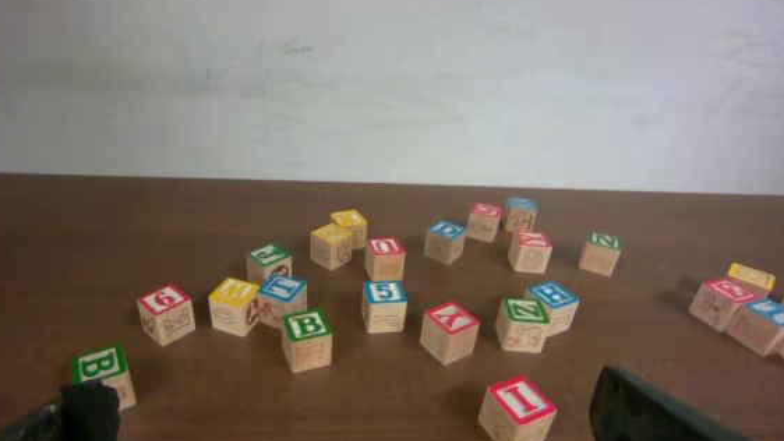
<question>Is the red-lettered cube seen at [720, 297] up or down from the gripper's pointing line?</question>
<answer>down</answer>
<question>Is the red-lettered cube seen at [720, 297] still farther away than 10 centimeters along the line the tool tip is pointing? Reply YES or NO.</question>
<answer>YES.</answer>
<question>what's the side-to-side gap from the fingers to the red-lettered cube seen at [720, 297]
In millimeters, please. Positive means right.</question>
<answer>+317</answer>
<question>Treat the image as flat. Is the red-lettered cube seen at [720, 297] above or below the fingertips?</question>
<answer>Above.</answer>
